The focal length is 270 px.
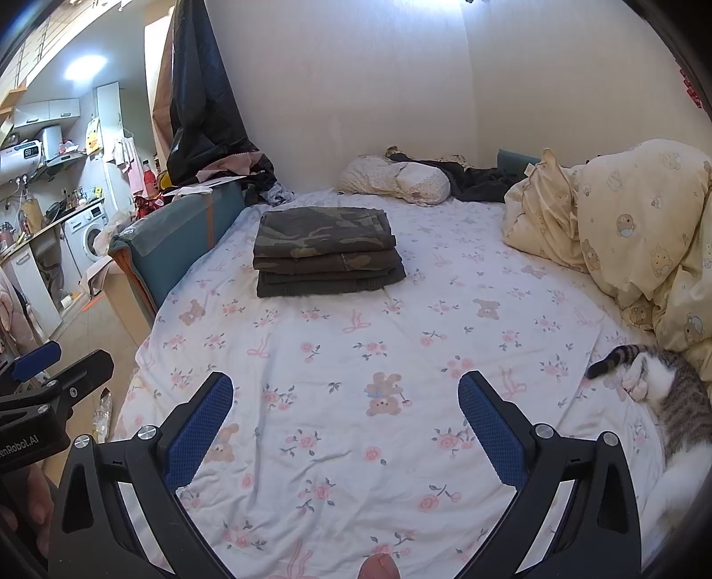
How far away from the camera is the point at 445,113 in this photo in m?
1.304

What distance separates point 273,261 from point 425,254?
1.187 ft

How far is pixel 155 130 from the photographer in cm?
86.3

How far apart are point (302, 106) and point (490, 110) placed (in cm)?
110.6

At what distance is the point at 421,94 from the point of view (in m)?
1.243

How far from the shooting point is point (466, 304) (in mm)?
473

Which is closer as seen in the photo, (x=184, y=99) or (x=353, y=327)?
(x=353, y=327)

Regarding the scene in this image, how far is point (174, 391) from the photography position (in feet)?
1.177

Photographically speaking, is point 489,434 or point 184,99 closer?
point 489,434

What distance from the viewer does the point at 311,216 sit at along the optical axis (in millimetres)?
587

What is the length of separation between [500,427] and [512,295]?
494 mm

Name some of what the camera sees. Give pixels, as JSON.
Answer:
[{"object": "cat", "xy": [667, 392]}]

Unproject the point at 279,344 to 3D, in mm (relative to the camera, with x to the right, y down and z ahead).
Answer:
(-113, 78, 448)

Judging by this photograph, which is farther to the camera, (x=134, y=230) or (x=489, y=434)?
(x=134, y=230)

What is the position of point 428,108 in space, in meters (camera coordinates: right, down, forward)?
(0.485, -1.123, 1.291)

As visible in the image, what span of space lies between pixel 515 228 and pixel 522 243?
0.047 m

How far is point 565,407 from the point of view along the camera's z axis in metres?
0.257

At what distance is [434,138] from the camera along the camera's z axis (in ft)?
4.578
